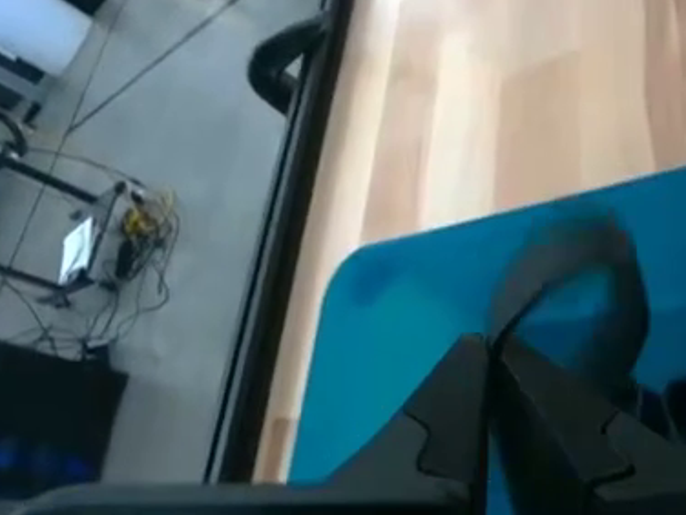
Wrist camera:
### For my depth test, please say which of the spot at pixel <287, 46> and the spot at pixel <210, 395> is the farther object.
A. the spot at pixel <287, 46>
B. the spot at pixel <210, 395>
B.

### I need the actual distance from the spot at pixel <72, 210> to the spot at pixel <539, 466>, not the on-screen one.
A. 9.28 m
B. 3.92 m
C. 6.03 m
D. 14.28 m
B.

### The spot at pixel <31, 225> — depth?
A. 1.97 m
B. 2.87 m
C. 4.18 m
C.

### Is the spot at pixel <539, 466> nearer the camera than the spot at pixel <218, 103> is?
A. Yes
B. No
A.

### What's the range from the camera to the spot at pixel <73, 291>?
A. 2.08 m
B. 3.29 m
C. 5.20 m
B.

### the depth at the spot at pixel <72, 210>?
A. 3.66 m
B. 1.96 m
A.

